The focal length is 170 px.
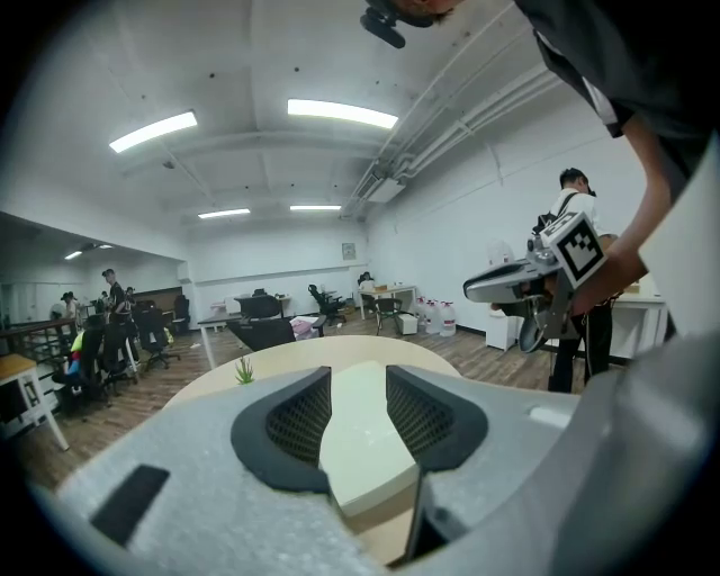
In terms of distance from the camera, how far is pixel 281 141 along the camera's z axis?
83.87 inches

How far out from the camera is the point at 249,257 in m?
4.433

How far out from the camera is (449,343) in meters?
2.214

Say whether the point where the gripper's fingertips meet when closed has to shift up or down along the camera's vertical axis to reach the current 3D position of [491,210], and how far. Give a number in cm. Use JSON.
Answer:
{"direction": "up", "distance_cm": 102.1}

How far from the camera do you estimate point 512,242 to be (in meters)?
1.671

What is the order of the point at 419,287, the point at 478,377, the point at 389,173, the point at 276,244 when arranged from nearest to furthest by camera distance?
the point at 478,377, the point at 389,173, the point at 419,287, the point at 276,244

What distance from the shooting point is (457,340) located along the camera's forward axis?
2.275m

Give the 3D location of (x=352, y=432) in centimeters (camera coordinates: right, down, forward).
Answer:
(-1.2, 27.0, 24.7)

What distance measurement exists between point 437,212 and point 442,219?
211 millimetres

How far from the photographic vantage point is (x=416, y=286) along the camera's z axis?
139.31 inches

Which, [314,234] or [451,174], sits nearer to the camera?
[451,174]

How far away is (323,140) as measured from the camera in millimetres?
2353

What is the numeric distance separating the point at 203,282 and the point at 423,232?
5.966 metres

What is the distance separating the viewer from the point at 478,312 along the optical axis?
2.231 m

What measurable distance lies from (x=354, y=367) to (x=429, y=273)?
304.2 centimetres

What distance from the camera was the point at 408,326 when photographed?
272.5 centimetres

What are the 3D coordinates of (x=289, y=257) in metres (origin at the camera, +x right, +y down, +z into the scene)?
(-2.076, -0.753, 4.845)

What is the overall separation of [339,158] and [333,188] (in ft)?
3.621

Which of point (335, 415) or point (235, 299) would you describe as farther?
point (235, 299)

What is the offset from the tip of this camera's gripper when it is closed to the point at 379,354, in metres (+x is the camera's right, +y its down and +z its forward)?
(0.078, 0.257, 0.581)

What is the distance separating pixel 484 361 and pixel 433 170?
316.1 cm

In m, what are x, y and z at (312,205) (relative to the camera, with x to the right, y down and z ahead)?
(-1.093, -1.788, 3.684)

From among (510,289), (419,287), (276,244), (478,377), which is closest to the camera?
(510,289)

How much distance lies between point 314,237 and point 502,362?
519.9 centimetres

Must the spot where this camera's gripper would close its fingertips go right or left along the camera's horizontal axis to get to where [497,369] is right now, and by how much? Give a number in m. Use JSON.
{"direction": "right", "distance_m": 1.440}

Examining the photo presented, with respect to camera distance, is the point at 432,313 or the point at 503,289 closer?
the point at 503,289

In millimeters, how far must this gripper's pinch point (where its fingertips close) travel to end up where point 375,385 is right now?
333
